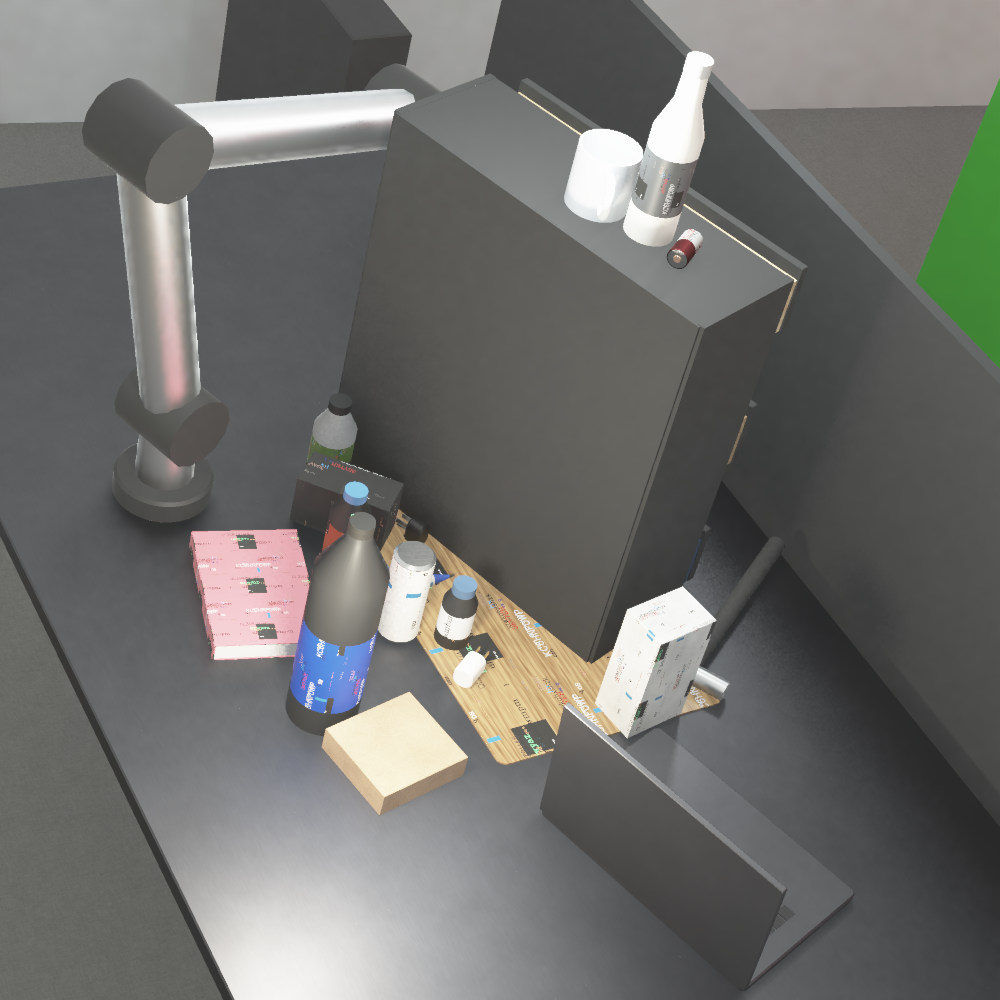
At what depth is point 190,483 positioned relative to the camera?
2743mm

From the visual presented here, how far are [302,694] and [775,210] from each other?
96.2 cm

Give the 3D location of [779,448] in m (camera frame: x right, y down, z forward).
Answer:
(0.394, -0.073, 2.986)

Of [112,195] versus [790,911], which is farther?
[112,195]

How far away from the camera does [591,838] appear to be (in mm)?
2438

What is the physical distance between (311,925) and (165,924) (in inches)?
44.22

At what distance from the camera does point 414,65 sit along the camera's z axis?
519.2cm

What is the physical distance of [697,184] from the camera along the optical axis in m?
3.04

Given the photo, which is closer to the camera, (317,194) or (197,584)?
(197,584)

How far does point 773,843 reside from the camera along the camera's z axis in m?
2.52

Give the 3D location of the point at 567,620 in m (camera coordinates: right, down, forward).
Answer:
(0.086, 0.153, 2.688)

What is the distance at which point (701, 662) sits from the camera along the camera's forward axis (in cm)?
270.9

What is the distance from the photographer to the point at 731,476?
310.2cm

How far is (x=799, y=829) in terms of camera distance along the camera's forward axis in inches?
100.87

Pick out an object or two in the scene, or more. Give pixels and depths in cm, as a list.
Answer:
- mug [603, 175]: 241.3 cm
- box [655, 661]: 252.0 cm

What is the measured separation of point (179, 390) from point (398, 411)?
30.4 centimetres

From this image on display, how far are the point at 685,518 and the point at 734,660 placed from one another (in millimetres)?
232
